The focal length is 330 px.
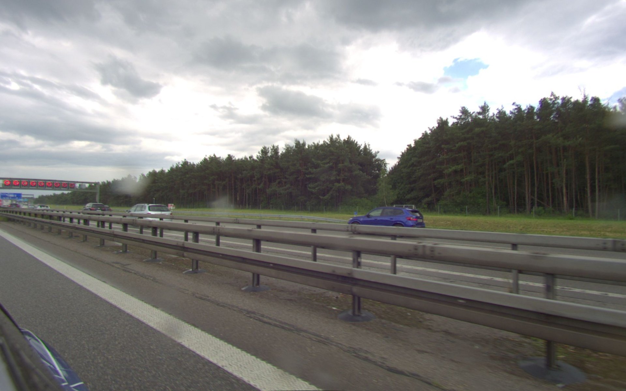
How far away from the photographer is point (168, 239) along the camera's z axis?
13.6m

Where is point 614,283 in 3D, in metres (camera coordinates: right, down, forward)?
(2.33, 0.66, 2.47)

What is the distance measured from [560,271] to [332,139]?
193ft

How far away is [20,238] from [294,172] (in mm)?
48988

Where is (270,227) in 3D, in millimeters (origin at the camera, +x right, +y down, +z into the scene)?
(-982, 828, 8432)

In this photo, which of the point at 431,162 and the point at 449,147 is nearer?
the point at 449,147

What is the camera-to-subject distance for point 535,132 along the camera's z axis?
126 ft

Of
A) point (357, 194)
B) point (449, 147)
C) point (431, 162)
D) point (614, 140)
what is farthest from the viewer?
point (357, 194)

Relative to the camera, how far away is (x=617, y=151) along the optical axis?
3736 cm

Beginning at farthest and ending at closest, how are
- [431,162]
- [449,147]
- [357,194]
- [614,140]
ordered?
[357,194]
[431,162]
[449,147]
[614,140]

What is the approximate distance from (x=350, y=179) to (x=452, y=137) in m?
18.4

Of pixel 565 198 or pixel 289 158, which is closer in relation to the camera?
pixel 565 198

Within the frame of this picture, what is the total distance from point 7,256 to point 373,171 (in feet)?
218

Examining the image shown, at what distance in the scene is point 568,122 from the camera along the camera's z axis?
125ft

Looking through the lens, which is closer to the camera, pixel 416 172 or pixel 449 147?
pixel 449 147

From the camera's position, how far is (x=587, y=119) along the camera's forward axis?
3503 cm

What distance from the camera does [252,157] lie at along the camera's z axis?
7607 centimetres

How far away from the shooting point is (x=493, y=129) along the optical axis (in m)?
40.8

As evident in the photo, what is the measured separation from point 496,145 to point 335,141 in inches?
1079

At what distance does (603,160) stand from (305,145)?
4597 centimetres

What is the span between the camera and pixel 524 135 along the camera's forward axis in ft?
132

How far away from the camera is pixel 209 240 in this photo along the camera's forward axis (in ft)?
44.3

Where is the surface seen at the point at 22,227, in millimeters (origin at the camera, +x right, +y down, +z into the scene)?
(-17894, 2041, 20390)
